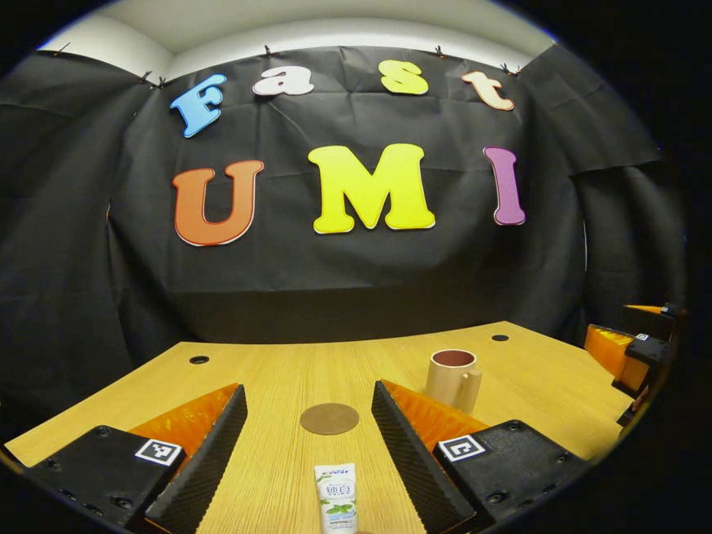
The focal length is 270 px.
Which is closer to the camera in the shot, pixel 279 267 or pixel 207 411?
pixel 207 411

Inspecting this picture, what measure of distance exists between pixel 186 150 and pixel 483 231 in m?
0.975

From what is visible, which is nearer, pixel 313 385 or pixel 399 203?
pixel 313 385

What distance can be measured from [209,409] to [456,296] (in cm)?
73.8

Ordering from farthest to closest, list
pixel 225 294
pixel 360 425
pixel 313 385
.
pixel 225 294 → pixel 313 385 → pixel 360 425

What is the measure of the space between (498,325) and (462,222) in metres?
0.386

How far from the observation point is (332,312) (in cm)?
69.1

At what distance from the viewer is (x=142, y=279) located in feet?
1.859

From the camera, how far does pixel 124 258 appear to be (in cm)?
53.7

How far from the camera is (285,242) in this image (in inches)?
26.21

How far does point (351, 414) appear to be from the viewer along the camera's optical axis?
0.343 metres

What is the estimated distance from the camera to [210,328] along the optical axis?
2.097ft

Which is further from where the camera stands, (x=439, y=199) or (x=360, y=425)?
(x=439, y=199)

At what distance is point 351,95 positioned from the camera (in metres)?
0.706

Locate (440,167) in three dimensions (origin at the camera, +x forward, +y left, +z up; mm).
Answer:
(722, -272, 345)

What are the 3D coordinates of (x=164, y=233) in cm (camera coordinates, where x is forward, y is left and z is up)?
(60.2, 54.7, 12.1)

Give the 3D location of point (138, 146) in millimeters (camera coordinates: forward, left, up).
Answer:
(541, 682, 479)

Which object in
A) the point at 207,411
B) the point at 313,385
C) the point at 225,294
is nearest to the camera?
the point at 207,411

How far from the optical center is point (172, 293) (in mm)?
600

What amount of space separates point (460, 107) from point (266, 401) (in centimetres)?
114.1

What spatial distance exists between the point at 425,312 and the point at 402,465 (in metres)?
0.671

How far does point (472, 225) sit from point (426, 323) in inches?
14.05

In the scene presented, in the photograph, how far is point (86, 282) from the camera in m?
0.406
